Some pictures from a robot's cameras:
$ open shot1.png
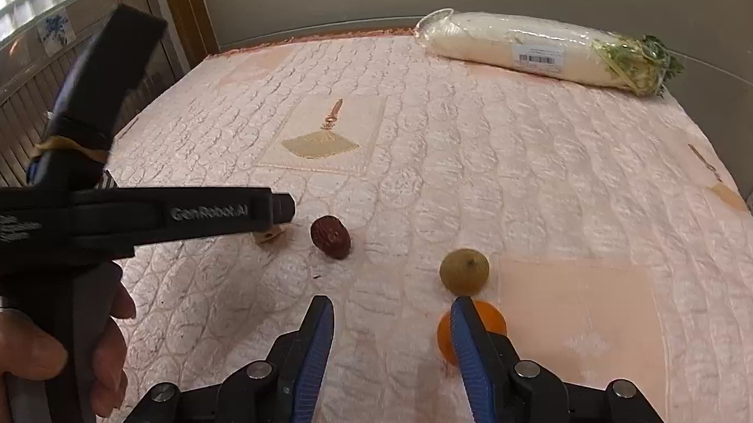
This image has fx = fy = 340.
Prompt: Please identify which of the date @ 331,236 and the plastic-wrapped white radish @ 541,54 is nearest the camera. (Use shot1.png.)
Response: The date

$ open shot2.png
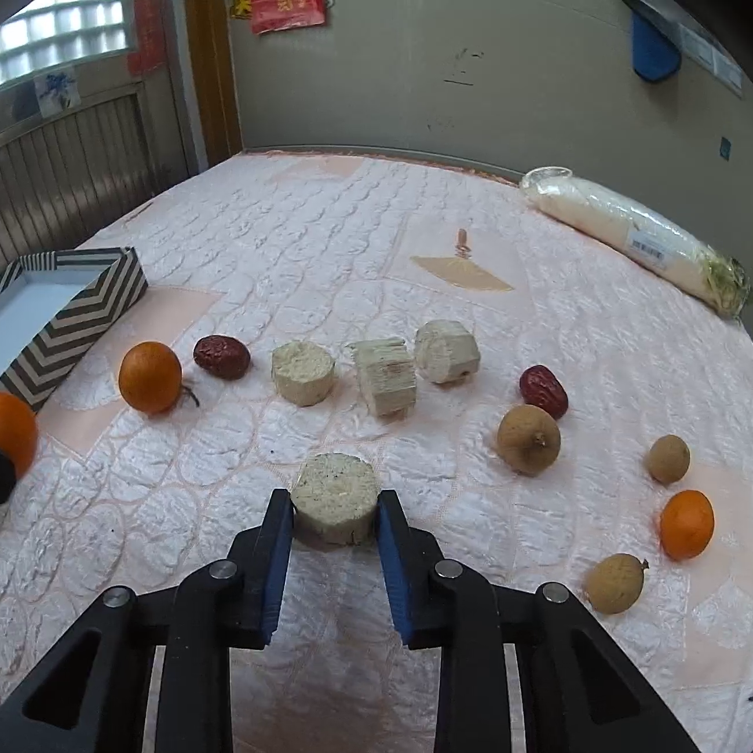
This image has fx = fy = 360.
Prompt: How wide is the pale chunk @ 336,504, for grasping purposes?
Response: 27 mm

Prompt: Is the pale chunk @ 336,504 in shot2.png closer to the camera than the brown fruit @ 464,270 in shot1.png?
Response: Yes

